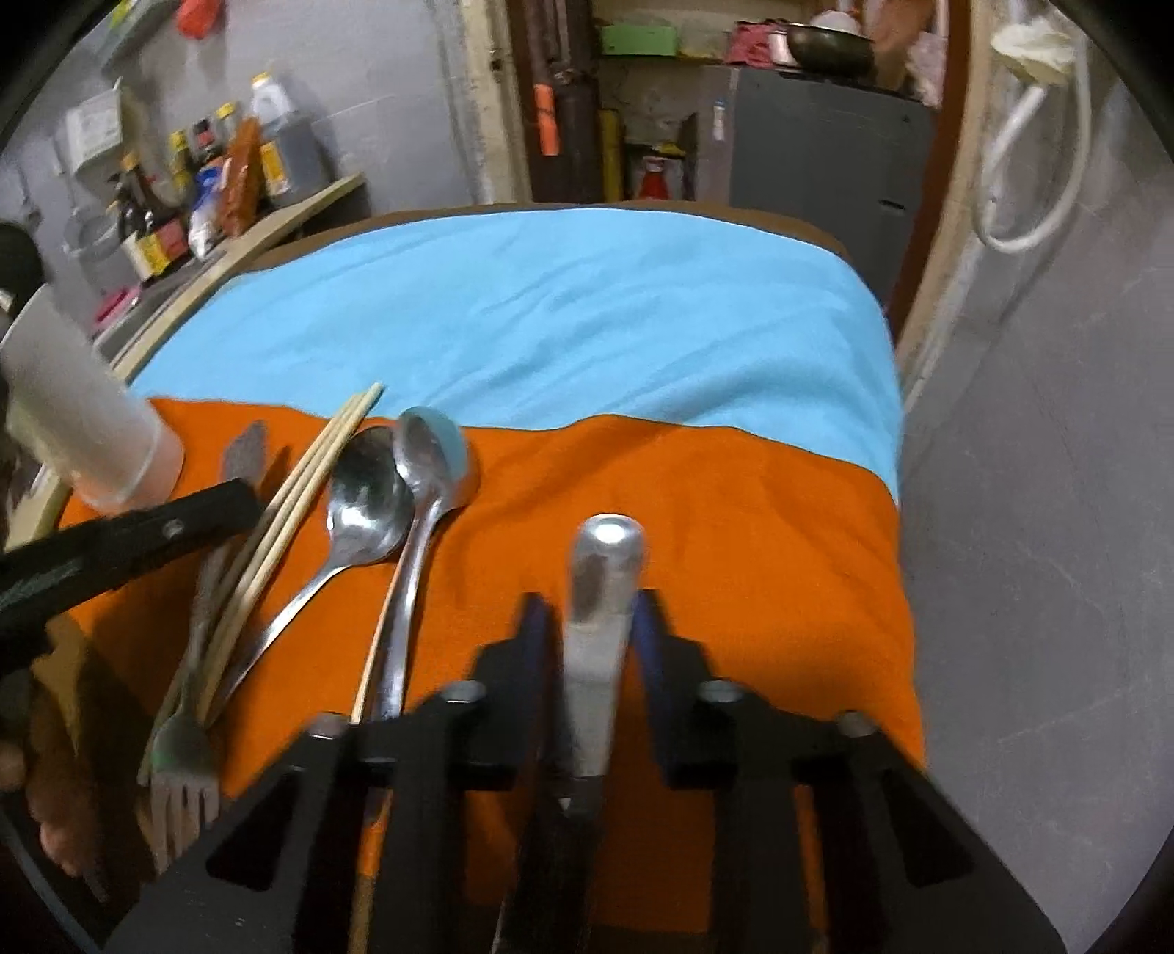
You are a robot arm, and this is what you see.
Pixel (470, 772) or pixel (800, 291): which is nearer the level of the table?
pixel (800, 291)
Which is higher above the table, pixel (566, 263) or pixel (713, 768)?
pixel (713, 768)
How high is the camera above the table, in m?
0.118 m
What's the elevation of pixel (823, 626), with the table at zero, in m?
0.000 m
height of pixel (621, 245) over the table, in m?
0.019 m
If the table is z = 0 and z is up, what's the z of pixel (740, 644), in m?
0.000 m
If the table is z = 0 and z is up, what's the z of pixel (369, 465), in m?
0.016 m
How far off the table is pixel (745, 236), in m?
0.023 m
